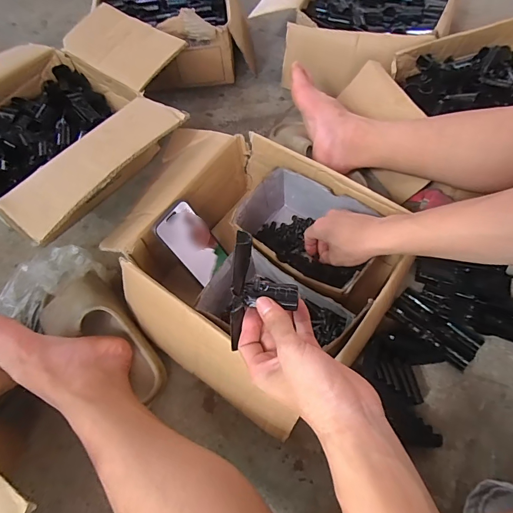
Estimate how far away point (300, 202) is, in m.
0.527
